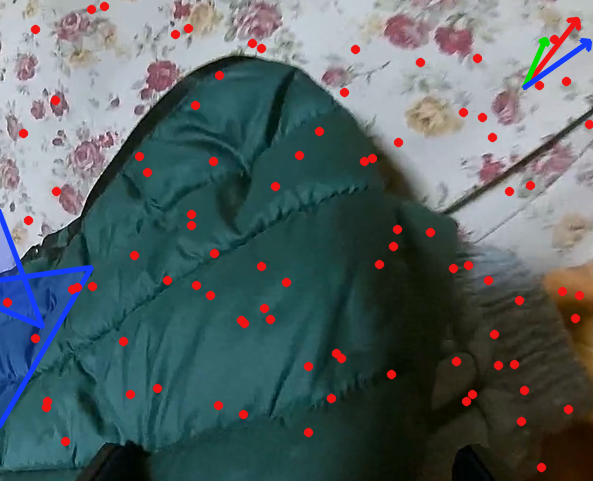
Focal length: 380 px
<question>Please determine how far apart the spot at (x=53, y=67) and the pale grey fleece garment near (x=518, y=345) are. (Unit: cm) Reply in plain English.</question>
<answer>The pale grey fleece garment near (x=518, y=345) lies at a distance from the spot at (x=53, y=67) of about 35 cm.</answer>
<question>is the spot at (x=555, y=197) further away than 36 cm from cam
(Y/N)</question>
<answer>N</answer>
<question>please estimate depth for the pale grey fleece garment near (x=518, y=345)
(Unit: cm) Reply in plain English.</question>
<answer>The depth of the pale grey fleece garment near (x=518, y=345) is 12 cm.</answer>
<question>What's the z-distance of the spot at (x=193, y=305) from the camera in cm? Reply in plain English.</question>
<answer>Along the camera's viewing axis, the spot at (x=193, y=305) is 11 cm out.</answer>
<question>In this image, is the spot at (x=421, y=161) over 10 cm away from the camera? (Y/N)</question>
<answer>Y</answer>
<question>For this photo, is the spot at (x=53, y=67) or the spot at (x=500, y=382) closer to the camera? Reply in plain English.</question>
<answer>Out of the spot at (x=53, y=67) and the spot at (x=500, y=382), closest to the camera is the spot at (x=500, y=382).</answer>
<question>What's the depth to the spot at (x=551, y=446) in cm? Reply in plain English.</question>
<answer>The estimated depth of the spot at (x=551, y=446) from the camera is 12 cm.</answer>
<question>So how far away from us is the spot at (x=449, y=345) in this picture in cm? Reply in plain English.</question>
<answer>Measured from the camera, the spot at (x=449, y=345) is 13 cm away.</answer>
